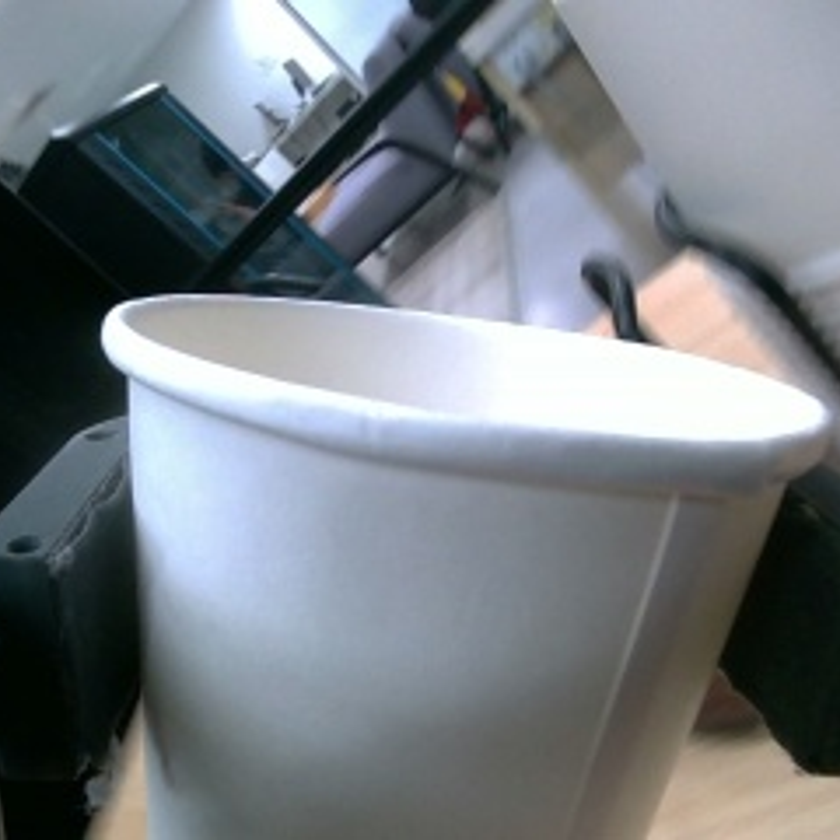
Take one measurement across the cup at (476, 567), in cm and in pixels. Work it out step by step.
Physical size ≈ 5.5 cm
Edge pixels: (141, 567), (750, 567)
Size in pixels = 750 - 141 = 609 px
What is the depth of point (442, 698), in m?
0.060
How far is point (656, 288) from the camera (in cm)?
45.4
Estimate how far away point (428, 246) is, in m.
3.404
